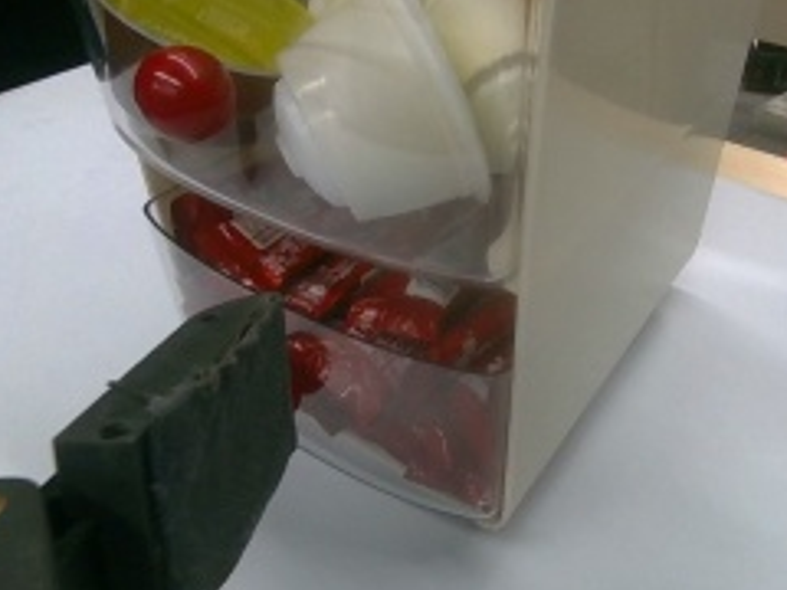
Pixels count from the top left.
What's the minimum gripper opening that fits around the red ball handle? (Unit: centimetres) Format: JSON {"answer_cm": 1.7}
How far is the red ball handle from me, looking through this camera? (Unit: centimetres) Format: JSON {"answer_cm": 12.5}
